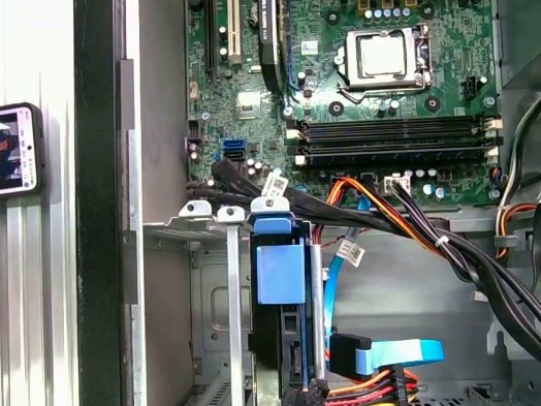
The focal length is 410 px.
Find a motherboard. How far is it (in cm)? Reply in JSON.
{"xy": [372, 88], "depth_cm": 31.9}
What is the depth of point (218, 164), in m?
0.28
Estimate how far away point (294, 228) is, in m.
0.19
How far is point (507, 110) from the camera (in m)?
0.32
